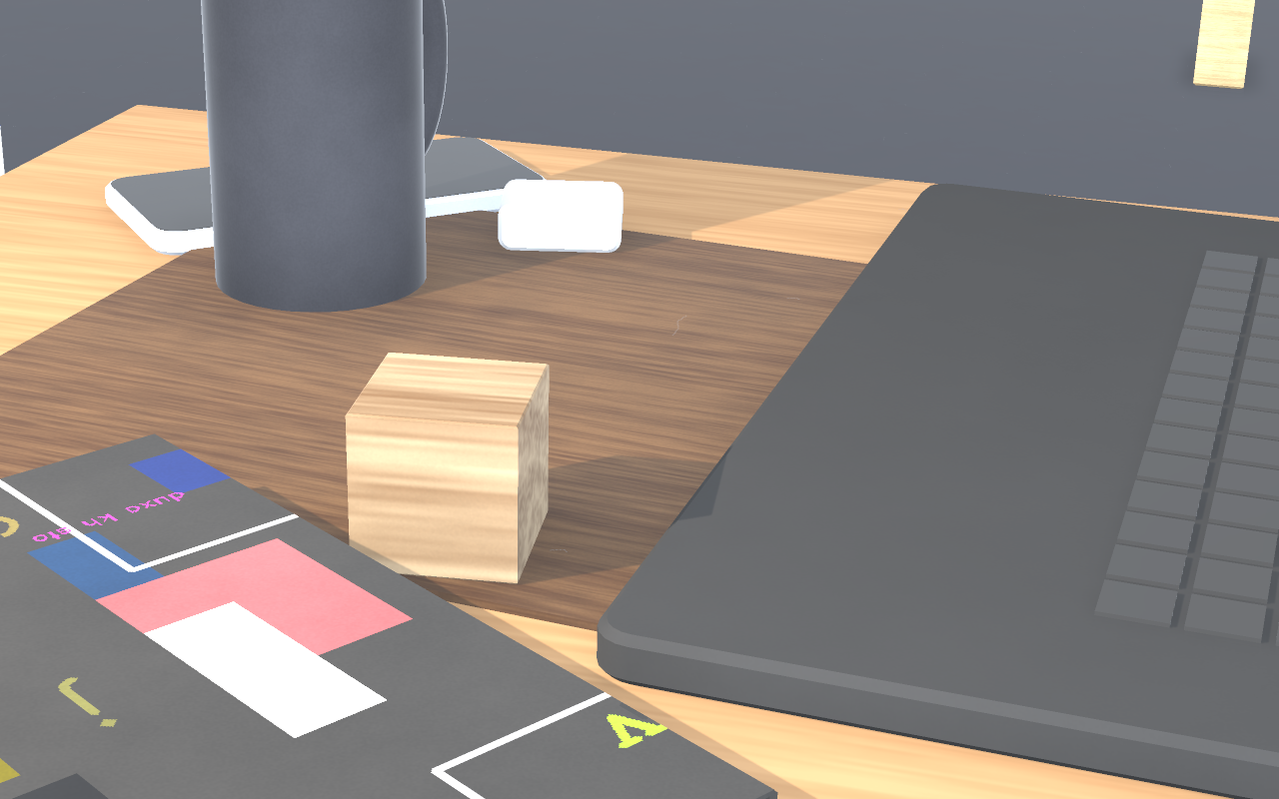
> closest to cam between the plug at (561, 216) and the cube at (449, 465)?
The cube
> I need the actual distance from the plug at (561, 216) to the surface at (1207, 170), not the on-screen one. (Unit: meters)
~2.591 m
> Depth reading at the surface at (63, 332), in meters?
~0.646 m
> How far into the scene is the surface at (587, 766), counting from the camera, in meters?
~0.396 m
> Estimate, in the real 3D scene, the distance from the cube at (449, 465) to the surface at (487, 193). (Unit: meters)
~0.283 m
